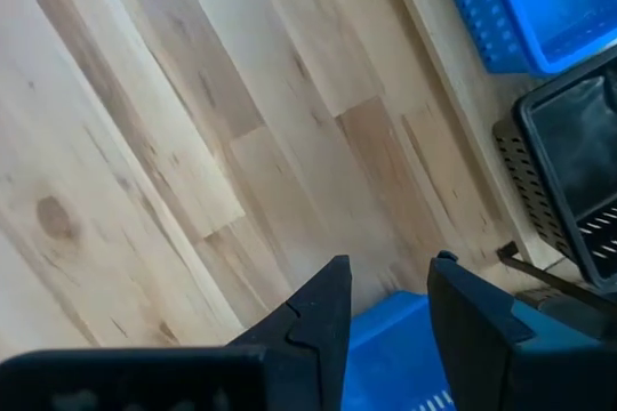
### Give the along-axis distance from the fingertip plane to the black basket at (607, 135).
6.5 in

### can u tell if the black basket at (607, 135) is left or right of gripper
Right

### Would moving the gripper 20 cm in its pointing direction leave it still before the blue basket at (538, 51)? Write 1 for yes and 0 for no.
0

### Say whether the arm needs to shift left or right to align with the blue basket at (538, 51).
Right

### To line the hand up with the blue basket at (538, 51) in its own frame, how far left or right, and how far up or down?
Right 3.0 in / up 2.5 in

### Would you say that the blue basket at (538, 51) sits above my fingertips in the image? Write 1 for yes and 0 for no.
1

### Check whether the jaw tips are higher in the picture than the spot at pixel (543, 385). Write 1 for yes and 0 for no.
1

